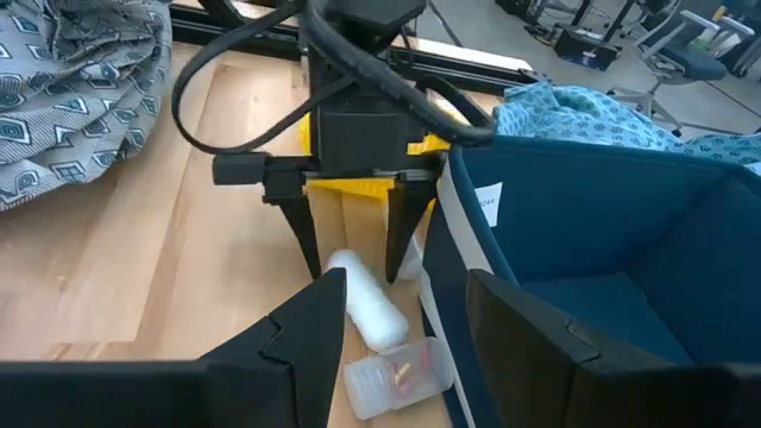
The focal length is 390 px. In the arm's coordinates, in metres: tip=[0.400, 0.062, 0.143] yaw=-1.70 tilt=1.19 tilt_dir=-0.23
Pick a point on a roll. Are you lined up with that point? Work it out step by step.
Roll: at (366, 312)
Spot straight below the gripper: below the picture
Gap right in the picture ≈ 0.013 m
Gap up in the picture ≈ 0.078 m
Picture right, in the arm's axes = (cos(yaw), sin(yaw)) = (cos(-1.70), sin(-1.70)) = (-0.129, -0.992)
Picture up, in the arm's axes = (-sin(yaw), cos(yaw)) = (0.992, -0.129)
Move = gap right · picture right + gap up · picture up = 0.013 · (-0.129, -0.992) + 0.078 · (0.992, -0.129) = (0.076, -0.023) m
Target = tip + move = (0.400, 0.062) + (0.076, -0.023) = (0.476, 0.039) m
Length of the move = √(0.076² + (-0.023)²) = 0.079 m
Lined up (within 0.02 m)? 0.079 ≥ 0.02, so no
